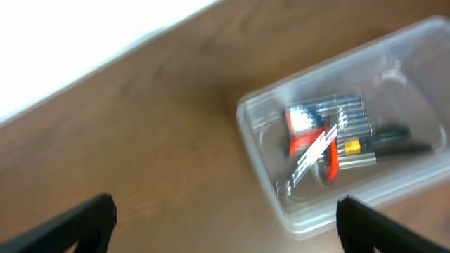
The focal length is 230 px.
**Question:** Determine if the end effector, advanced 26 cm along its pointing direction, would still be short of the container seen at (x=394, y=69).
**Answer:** yes

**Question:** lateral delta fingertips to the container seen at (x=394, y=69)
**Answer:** right 29.7 cm

